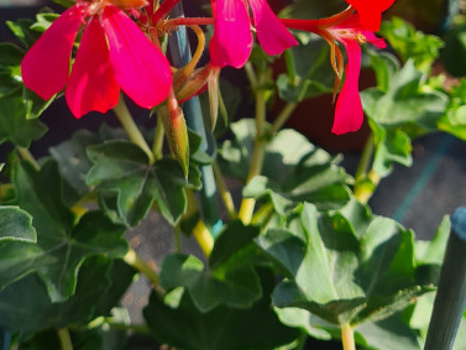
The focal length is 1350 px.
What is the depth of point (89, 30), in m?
0.37
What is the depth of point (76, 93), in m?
0.37
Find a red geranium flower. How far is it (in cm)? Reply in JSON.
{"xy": [99, 25], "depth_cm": 37.1}
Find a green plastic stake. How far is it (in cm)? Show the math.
Position in the image: (197, 126)
Edge pixels: (174, 8), (214, 233)
Size in pixels = sqrt((214 - 174)**2 + (233 - 8)**2) = 229 px
Actual size ~ 7.8 cm
Depth = focal length * actual size / size in pixels = 1350 * 7.8 / 229 = 46.0 cm
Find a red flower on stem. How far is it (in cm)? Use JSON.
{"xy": [350, 21], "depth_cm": 40.3}
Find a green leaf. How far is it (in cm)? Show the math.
Position in the image: (344, 266)
Edge pixels: (261, 246), (428, 287)
Size in pixels = sqrt((428 - 261)**2 + (287 - 246)**2) = 172 px
Actual size ~ 6.2 cm
Depth = focal length * actual size / size in pixels = 1350 * 6.2 / 172 = 48.7 cm
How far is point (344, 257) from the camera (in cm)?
48.6
